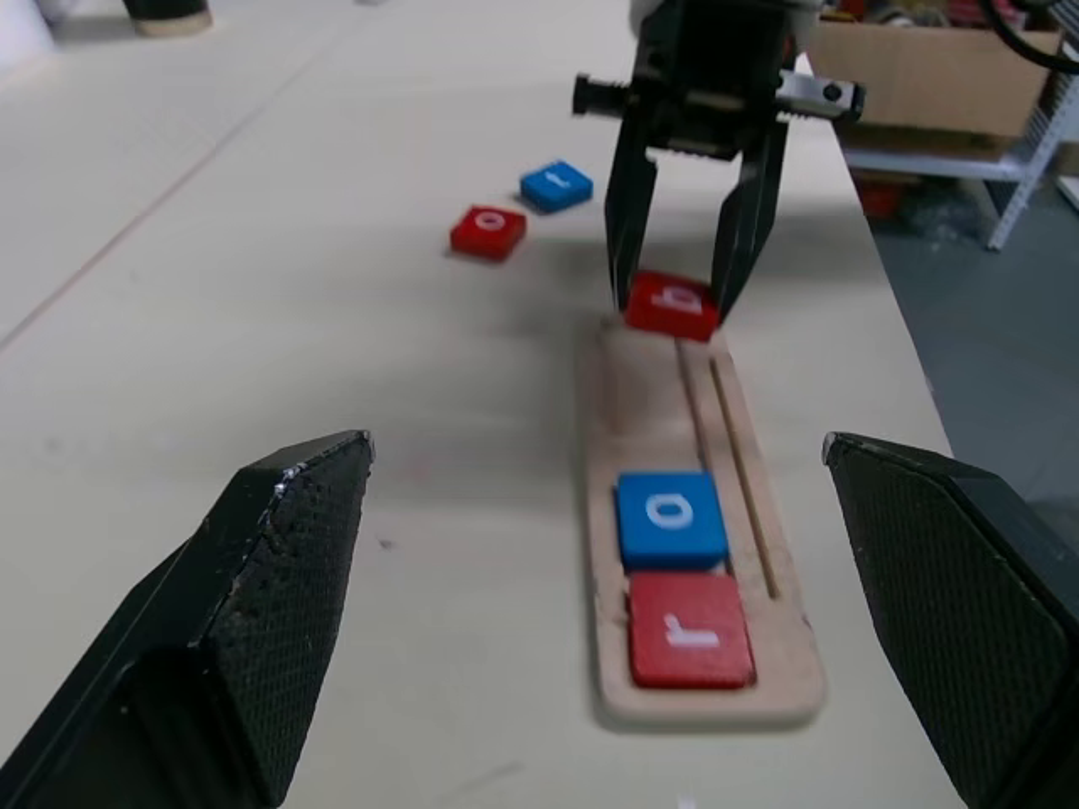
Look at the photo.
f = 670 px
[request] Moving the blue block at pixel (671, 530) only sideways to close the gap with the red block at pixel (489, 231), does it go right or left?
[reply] Left.
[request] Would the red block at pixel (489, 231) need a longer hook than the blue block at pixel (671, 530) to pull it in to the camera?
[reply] Yes.
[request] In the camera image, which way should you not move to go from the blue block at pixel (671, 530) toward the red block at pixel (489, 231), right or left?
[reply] Right.
